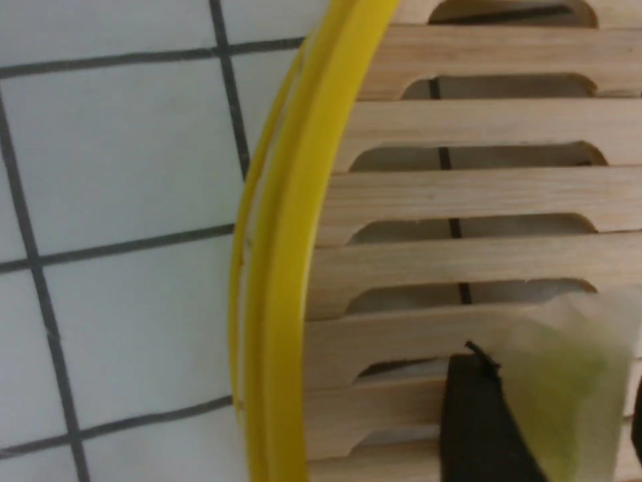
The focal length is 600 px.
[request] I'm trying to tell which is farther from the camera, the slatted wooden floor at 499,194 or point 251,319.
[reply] slatted wooden floor at 499,194
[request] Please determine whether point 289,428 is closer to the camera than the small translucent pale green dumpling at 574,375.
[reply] Yes
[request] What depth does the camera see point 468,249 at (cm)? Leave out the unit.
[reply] 12.2
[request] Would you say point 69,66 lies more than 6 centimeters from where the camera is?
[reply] Yes
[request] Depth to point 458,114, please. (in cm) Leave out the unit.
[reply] 12.1
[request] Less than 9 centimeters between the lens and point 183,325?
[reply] No
